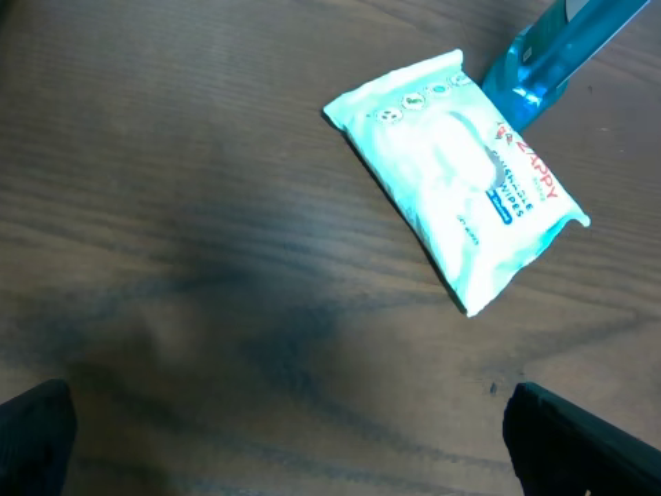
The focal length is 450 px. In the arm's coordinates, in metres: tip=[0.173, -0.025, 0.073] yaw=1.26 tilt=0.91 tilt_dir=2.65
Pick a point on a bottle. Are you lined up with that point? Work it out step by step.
Bottle: pixel (557, 43)
Spot straight below the gripper: (232, 427)
Gap right in the image: about 0.146 m
Gap up in the image: about 0.180 m
Image right, in the arm's axes = (cos(yaw), sin(yaw)) = (cos(1.26), sin(1.26)) = (0.306, 0.952)
Image up, in the arm's axes = (-sin(yaw), cos(yaw)) = (-0.952, 0.306)
Move = gap right * image right + gap up * image up = 0.146 * (0.306, 0.952) + 0.180 * (-0.952, 0.306) = (-0.127, 0.194) m
Goal = tip + move = (0.173, -0.025) + (-0.127, 0.194) = (0.046, 0.169) m
Length of the move = sqrt((-0.127)^2 + 0.194^2) = 0.232 m
Lined up (within 0.02 m)? 0.232 >= 0.02, so no
